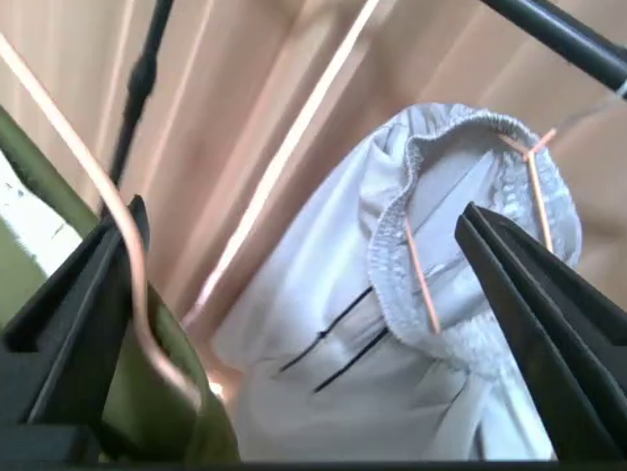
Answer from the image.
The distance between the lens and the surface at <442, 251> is 0.466 m.
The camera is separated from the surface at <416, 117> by 0.520 m.
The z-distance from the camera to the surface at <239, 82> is 0.763 m.
